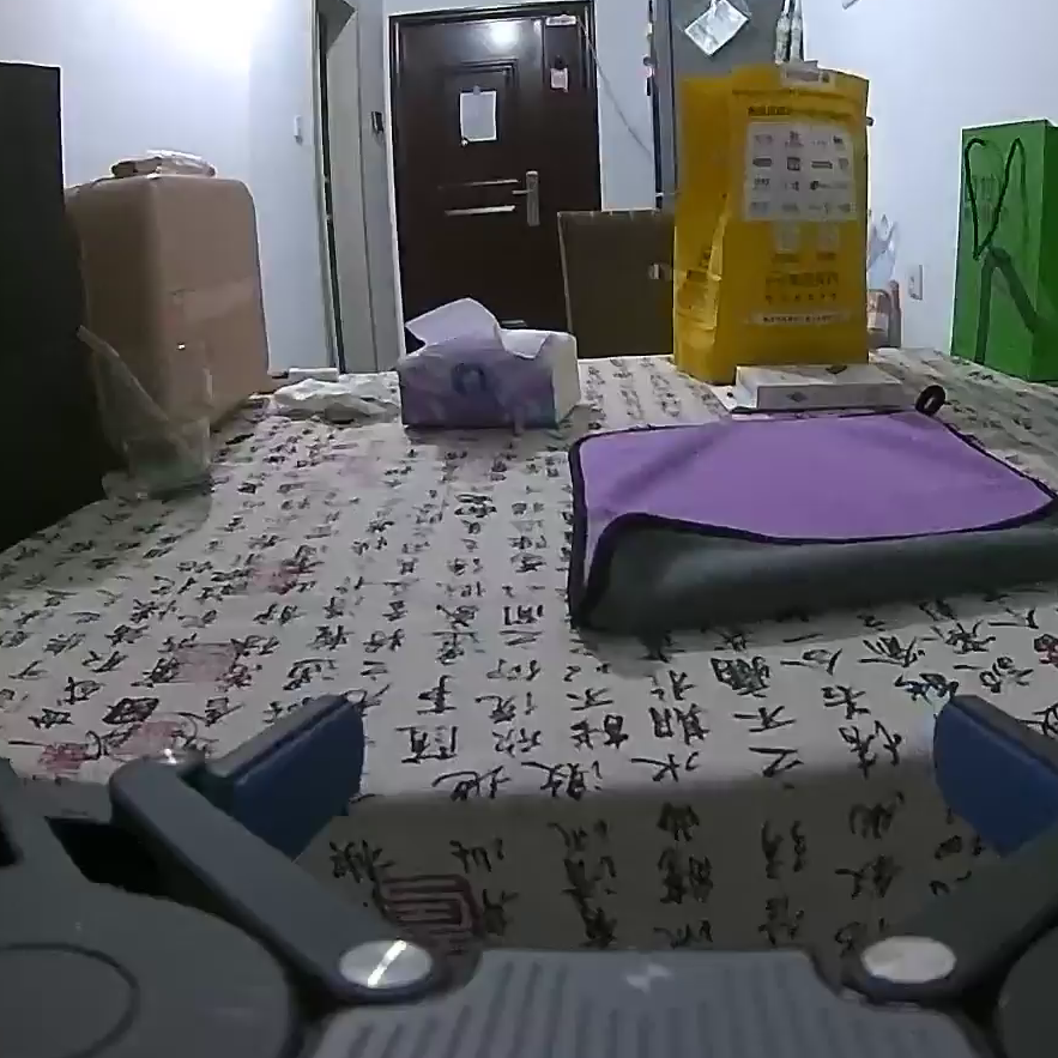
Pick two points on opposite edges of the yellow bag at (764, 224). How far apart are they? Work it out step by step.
Real size: about 19.3 cm
Endpoints: (672, 224), (865, 224)
Size in pixels = 865 - 672 = 193 px
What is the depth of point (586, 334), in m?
1.54
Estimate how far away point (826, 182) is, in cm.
79.5
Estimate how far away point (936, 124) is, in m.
1.98
